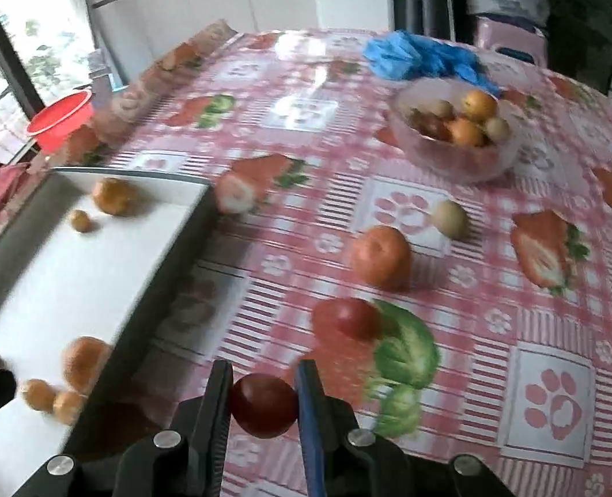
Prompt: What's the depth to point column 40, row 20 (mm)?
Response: 1160 mm

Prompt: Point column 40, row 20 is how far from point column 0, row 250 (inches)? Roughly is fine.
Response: 72 in

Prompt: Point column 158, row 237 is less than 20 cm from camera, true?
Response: no

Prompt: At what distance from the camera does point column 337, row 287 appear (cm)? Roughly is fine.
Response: 23 cm

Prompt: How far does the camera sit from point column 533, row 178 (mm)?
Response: 283 mm

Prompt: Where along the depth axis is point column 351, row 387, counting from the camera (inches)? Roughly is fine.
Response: 7 in

